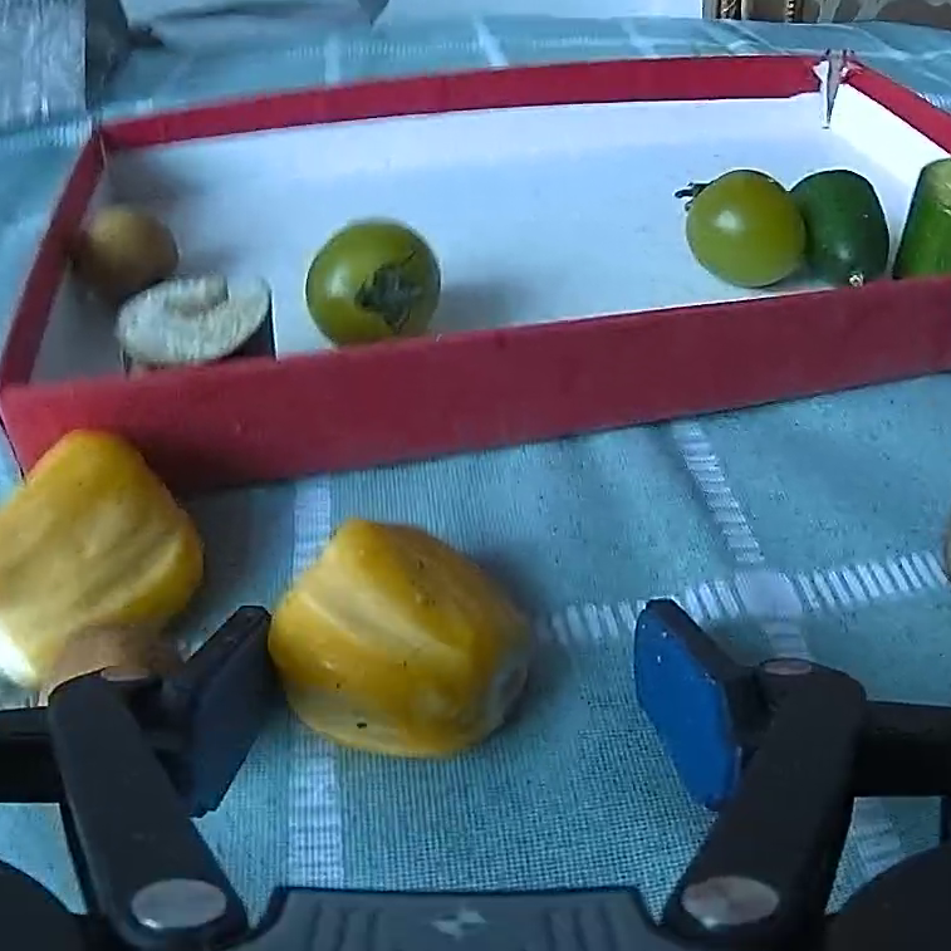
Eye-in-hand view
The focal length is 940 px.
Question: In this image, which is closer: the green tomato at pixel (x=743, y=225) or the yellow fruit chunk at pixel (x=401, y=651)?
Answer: the yellow fruit chunk

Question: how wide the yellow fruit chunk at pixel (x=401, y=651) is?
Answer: 4.1 cm

